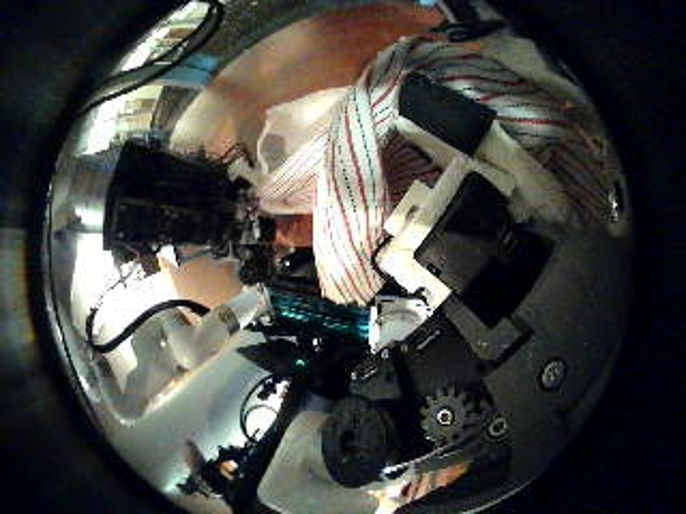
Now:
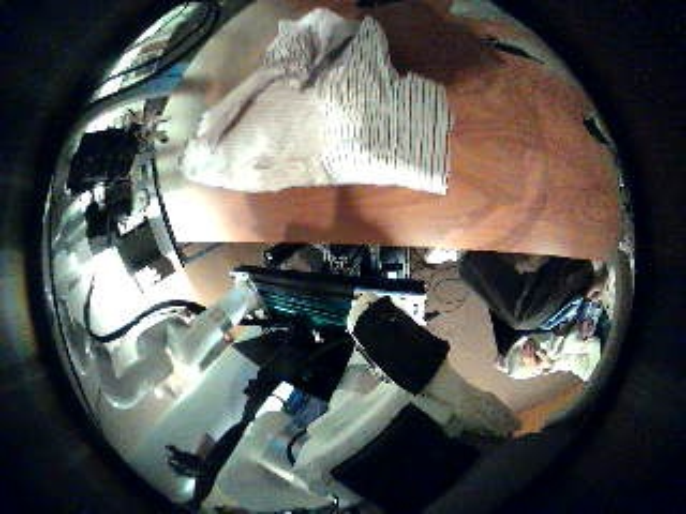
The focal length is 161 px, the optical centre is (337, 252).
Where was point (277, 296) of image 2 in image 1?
[289, 302]
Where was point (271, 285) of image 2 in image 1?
[286, 291]
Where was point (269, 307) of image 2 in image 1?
[276, 313]
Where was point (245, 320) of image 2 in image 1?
[250, 325]
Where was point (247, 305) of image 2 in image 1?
[256, 309]
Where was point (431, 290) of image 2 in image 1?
hidden
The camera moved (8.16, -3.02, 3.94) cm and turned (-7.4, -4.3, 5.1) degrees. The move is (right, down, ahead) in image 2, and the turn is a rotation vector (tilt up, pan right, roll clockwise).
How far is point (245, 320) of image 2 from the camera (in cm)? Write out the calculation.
In image 1: (250, 325)
Lens distortion: too large to triangulate
Depth: about 50.5 cm
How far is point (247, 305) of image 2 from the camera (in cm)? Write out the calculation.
In image 1: (256, 309)
Lens distortion: too large to triangulate
Depth: about 46.1 cm
